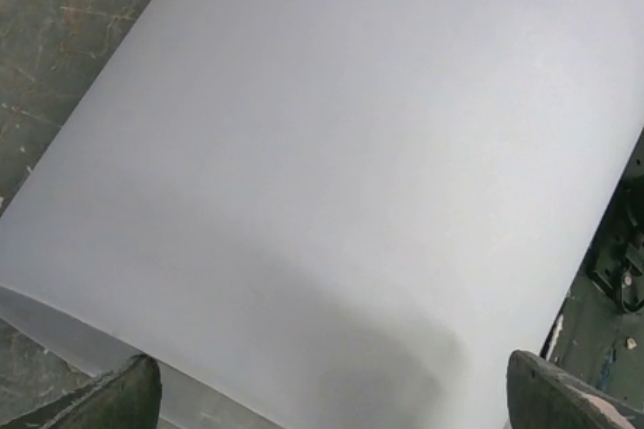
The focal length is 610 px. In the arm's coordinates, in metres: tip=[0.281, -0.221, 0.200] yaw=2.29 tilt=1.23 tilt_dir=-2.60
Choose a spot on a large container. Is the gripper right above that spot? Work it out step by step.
Large container: pixel (301, 217)
Going straight down, the gripper lands at: (329, 365)
Offset right in the picture ≈ -0.012 m
Offset up in the picture ≈ 0.033 m
Picture right, in the arm's axes = (cos(yaw), sin(yaw)) = (cos(2.29), sin(2.29)) = (-0.659, 0.752)
Picture up, in the arm's axes = (-sin(yaw), cos(yaw)) = (-0.752, -0.659)
Move = offset right · picture right + offset up · picture up = -0.012 · (-0.659, 0.752) + 0.033 · (-0.752, -0.659) = (-0.017, -0.031) m
Target = tip + move = (0.281, -0.221) + (-0.017, -0.031) = (0.264, -0.252) m
Length of the move = √((-0.017)² + (-0.031)²) = 0.035 m
Lined up (within 0.02 m)? 0.035 ≥ 0.02, so no
